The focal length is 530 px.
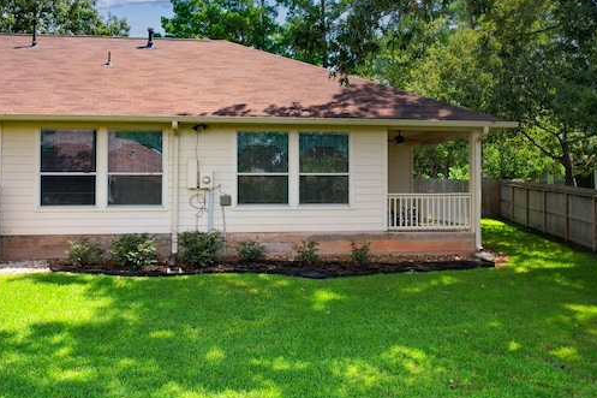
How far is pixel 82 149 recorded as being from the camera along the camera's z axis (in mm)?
10144

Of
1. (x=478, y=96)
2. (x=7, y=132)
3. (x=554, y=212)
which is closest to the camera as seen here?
(x=7, y=132)

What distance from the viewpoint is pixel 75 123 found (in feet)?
32.7

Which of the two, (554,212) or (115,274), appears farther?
(554,212)

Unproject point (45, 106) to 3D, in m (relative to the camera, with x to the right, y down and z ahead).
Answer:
(-4.74, -1.73, 9.78)

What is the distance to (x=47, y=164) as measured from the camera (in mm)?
10021

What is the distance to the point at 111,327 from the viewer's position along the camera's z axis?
5.94 m

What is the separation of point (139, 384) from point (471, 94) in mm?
15863

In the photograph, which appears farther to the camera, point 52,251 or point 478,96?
point 478,96

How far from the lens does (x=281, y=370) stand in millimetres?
4741

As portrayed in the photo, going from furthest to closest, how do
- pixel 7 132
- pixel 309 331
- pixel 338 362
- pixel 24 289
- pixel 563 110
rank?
pixel 563 110 > pixel 7 132 > pixel 24 289 > pixel 309 331 > pixel 338 362

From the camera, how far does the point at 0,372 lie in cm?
457

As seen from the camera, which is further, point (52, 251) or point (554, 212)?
point (554, 212)

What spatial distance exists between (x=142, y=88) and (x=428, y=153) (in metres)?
16.1

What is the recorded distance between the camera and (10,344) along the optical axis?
5.28m

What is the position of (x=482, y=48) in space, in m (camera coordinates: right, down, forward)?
(5.73, -4.70, 16.69)

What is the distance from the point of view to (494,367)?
4.96 meters

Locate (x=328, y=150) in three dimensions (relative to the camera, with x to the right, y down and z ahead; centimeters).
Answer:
(61, -99, 1093)

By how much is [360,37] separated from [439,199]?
12.5ft

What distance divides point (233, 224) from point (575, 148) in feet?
49.3

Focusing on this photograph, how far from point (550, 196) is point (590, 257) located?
12.2ft

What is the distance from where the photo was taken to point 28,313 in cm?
636

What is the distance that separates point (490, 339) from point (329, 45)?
6.94 metres
